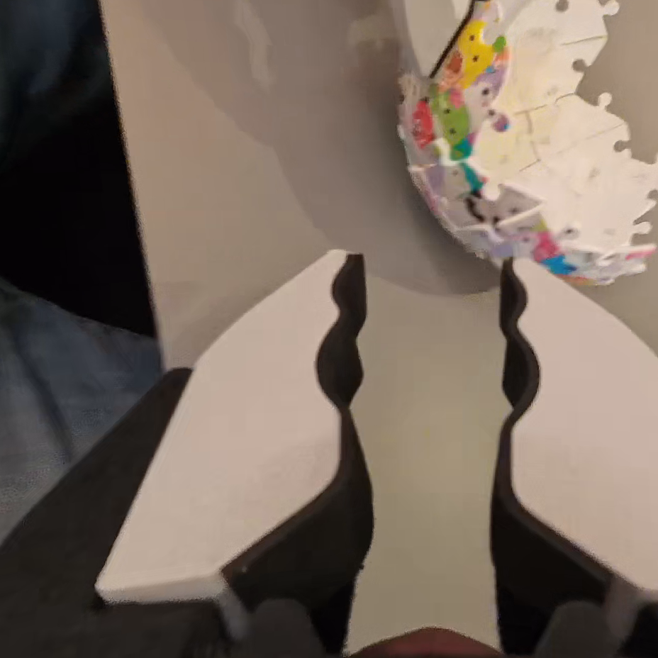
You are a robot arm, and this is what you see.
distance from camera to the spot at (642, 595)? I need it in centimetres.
5.7

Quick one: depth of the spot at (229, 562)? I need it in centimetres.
6.8

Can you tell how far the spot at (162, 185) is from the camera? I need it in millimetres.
219

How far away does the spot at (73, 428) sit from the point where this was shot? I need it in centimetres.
29.9

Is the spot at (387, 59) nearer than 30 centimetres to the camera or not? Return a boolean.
True

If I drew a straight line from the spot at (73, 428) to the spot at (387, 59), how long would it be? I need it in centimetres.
22.4

